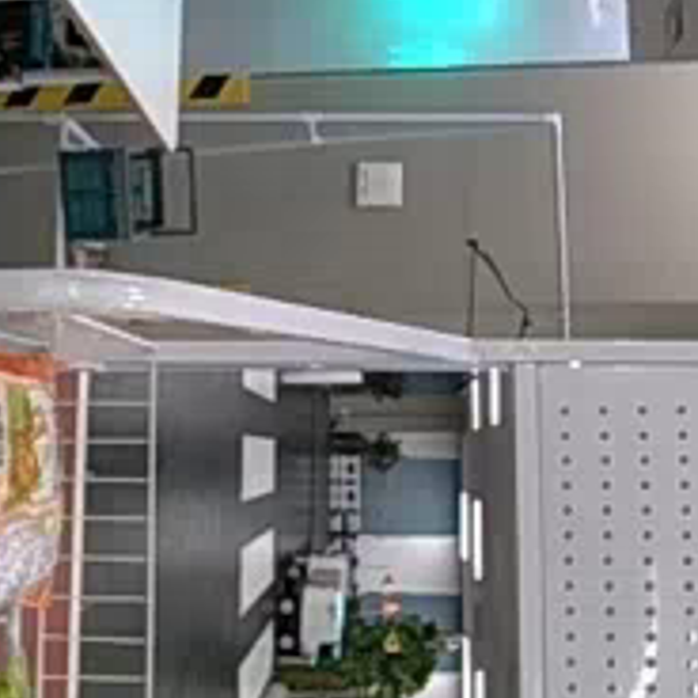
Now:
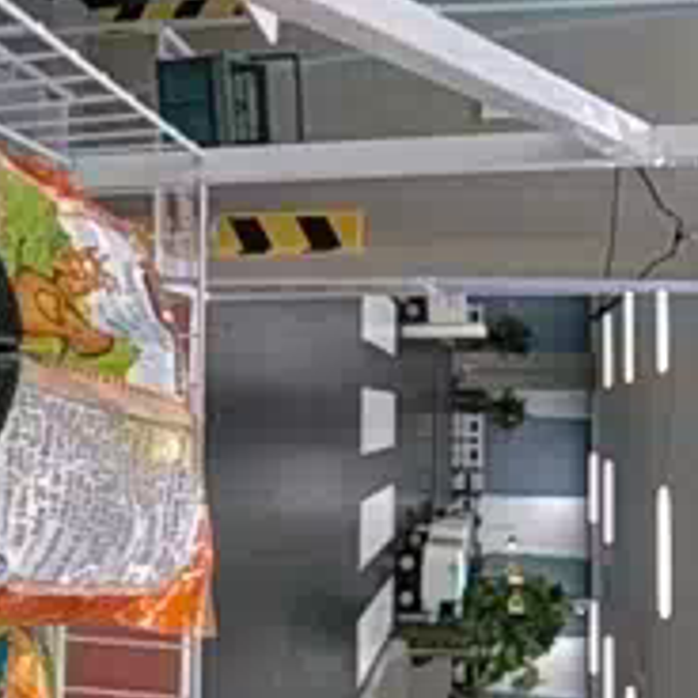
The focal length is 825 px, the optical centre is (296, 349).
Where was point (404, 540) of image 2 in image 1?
[283, 584]
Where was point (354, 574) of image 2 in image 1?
[235, 620]
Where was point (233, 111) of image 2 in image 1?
[131, 199]
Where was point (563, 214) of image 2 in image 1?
[429, 293]
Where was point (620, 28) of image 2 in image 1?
[476, 130]
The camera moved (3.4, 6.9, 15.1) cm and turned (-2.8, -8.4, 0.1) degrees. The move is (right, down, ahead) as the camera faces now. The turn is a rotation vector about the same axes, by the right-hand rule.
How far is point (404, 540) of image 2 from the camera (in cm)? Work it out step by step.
In image 1: (283, 584)
Lens distortion: small
Without the rotation = (283, 584) rotated by (2.8, 8.4, -0.1) degrees = (404, 543)
Disparity in y = 543 - 540 = 3 px, too small to triangulate
Estimated depth ≈ 894.4 cm
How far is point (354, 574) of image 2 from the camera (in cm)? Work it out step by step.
In image 1: (235, 620)
Lens distortion: small
Without the rotation = (235, 620) rotated by (2.8, 8.4, -0.1) degrees = (357, 576)
Disparity in x = 357 - 354 = 3 px, too small to triangulate
Estimated depth ≈ 682.9 cm
